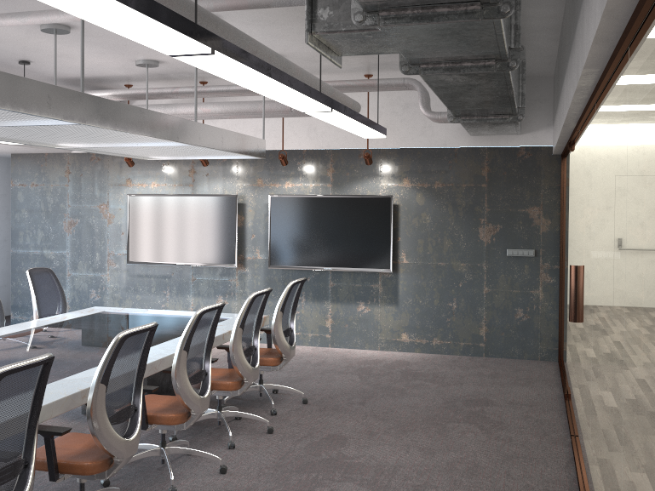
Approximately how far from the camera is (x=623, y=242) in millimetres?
2933

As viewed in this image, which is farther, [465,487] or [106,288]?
[106,288]

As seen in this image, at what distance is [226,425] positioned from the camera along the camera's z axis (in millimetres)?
5759

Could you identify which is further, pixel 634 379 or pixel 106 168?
pixel 106 168

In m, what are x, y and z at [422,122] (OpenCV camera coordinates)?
(1.17, -1.51, 9.27)

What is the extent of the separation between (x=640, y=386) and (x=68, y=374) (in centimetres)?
344

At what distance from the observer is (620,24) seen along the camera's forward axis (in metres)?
2.63

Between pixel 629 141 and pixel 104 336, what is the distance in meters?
4.48

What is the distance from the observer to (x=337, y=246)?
31.1 feet

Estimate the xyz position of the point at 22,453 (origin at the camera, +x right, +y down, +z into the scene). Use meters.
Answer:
(-1.35, 0.92, 3.34)

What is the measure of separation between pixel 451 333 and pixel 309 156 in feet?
9.37

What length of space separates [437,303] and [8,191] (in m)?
7.25

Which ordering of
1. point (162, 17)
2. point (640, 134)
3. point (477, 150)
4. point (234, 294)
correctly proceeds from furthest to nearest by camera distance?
1. point (234, 294)
2. point (477, 150)
3. point (162, 17)
4. point (640, 134)

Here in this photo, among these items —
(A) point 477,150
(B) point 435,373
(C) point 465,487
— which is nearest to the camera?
(C) point 465,487

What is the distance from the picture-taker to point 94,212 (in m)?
10.5

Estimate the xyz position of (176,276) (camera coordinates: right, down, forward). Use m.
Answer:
(-2.05, 0.42, 10.23)

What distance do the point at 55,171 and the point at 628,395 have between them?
9.48 metres

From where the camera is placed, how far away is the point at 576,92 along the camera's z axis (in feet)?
13.7

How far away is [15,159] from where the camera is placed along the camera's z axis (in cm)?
1083

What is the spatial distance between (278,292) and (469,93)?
480 cm

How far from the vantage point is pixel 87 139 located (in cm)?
585

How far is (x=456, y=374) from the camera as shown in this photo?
8.22 meters

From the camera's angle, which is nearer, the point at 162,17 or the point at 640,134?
the point at 640,134
